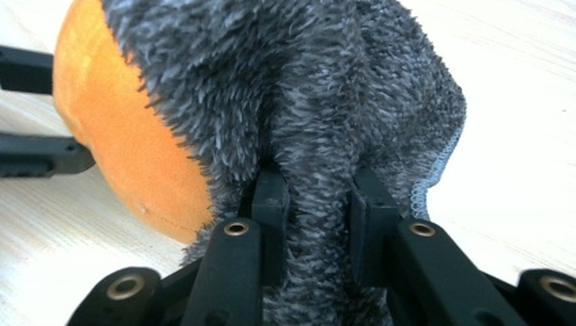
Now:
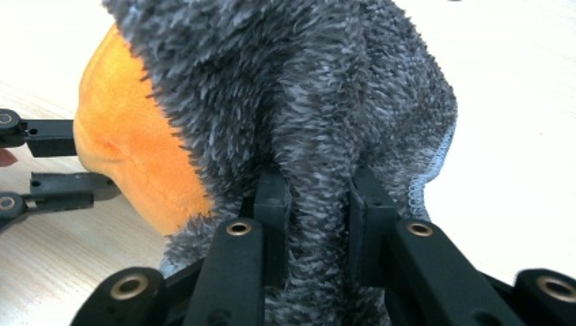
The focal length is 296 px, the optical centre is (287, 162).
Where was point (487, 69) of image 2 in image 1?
[506, 46]
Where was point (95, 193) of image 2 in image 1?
moved
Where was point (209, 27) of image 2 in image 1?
moved
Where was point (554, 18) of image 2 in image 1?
out of view
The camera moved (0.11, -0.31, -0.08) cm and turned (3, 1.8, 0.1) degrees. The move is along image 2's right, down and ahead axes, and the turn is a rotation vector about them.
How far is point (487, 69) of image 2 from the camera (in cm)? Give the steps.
Same point in image 1: (506, 46)
Lens distortion: small
Corrected for the turn = (506, 46) rotated by (-3, -1.8, -0.1) degrees = (488, 65)
Disparity in y = 65 - 69 = -4 px, too small to triangulate
Depth by eye ≈ 24.2 cm
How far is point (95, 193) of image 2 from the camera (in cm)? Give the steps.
Same point in image 1: it moved, so can't triangulate
Depth by eye ≈ 13.6 cm
